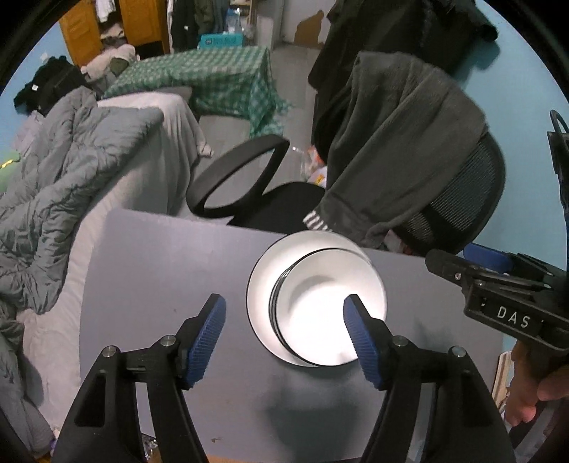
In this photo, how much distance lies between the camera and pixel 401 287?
0.313 m

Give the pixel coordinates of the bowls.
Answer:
(320, 313)

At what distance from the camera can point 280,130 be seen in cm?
123.5

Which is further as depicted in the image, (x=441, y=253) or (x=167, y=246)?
(x=167, y=246)

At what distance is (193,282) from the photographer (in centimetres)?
28.2

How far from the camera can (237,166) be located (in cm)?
41.9

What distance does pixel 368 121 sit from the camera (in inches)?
14.55

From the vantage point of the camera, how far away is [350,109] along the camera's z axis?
0.368 meters

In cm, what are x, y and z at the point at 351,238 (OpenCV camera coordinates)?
(17.4, -0.4, 54.9)

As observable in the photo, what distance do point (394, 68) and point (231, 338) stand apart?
518mm

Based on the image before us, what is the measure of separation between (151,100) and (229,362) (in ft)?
3.374

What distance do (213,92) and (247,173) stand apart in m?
0.598

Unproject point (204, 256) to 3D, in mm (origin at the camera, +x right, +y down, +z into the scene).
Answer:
(-113, 23, 295)

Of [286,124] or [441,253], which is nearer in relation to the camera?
[441,253]

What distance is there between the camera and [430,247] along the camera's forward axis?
0.437 metres

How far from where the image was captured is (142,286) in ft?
0.881

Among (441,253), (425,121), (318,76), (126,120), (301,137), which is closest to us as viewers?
(441,253)

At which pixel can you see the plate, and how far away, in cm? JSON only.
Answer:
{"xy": [258, 303], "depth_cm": 24.3}

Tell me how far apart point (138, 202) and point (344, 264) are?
0.758 m
